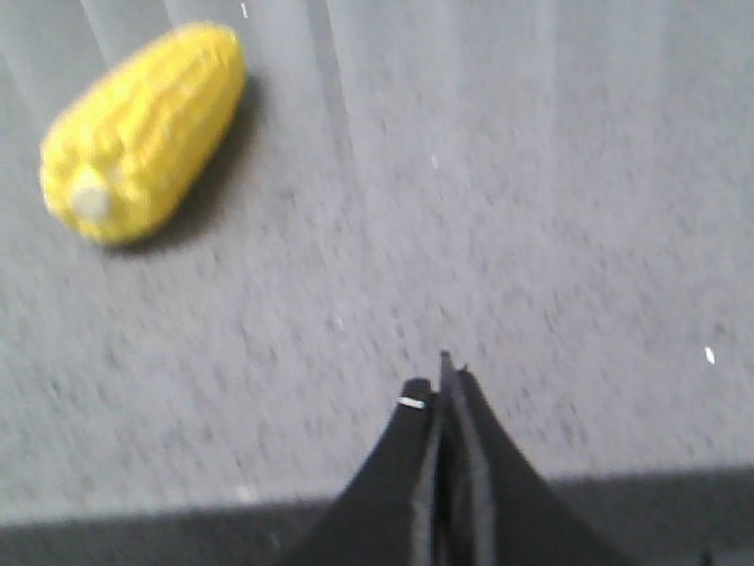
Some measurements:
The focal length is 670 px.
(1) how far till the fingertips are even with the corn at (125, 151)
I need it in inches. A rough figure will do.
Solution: 6 inches
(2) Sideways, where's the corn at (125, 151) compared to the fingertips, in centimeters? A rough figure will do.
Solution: left 11 centimeters
